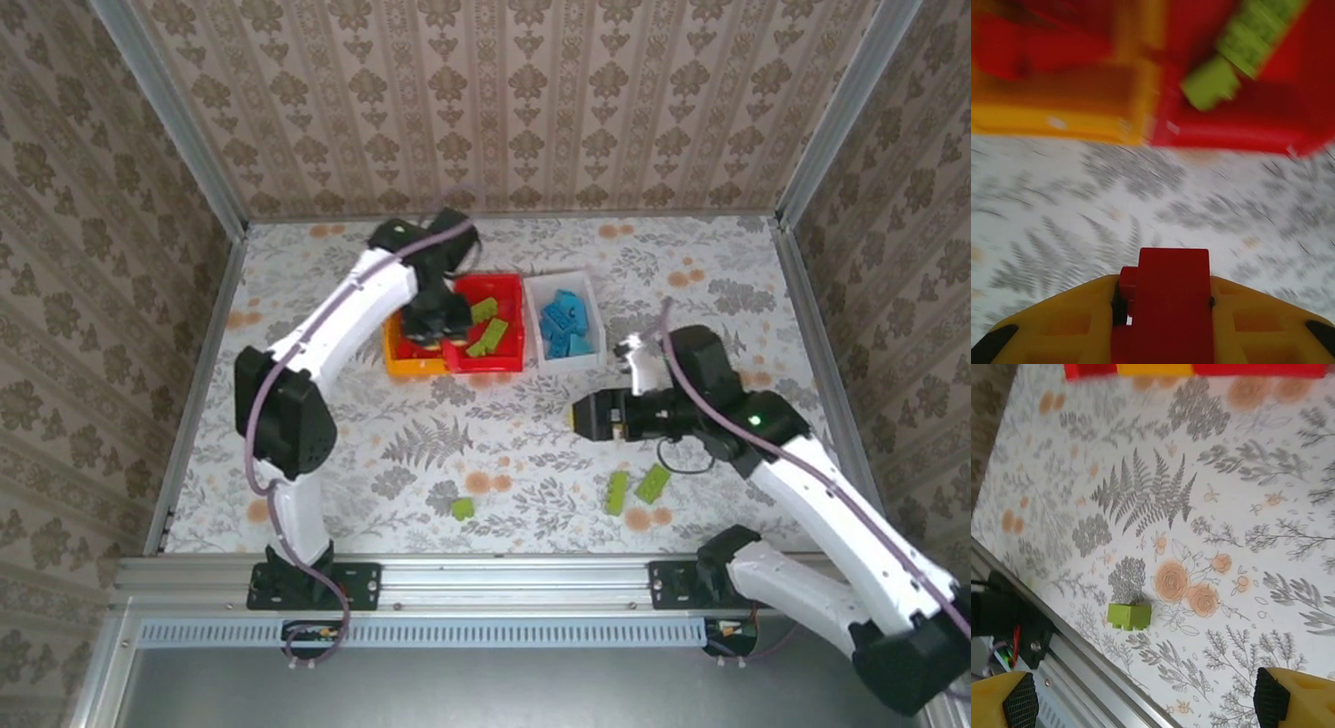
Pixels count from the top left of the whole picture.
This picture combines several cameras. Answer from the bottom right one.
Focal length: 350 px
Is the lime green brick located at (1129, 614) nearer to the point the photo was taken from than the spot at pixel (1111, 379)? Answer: yes
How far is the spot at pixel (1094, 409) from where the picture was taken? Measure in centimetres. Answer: ~47.2 centimetres
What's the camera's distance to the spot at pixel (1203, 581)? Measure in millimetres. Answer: ~325 millimetres
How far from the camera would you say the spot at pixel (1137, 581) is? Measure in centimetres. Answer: ~37.6 centimetres
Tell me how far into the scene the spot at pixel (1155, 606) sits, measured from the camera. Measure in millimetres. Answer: ~355 millimetres
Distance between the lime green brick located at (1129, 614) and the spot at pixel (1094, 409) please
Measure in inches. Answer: ~11.5 inches
